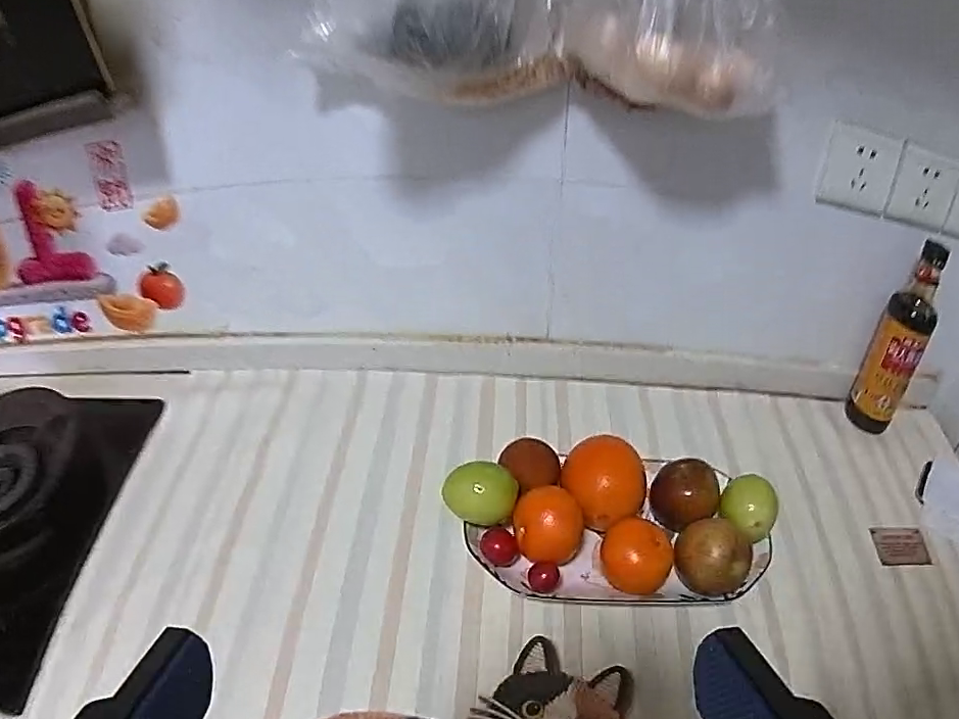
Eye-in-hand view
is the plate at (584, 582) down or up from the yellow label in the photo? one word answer down
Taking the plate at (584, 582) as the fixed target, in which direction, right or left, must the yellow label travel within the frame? left
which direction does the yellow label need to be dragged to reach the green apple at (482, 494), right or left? left
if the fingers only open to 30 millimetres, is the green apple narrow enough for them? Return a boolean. false
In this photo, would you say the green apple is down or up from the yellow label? down
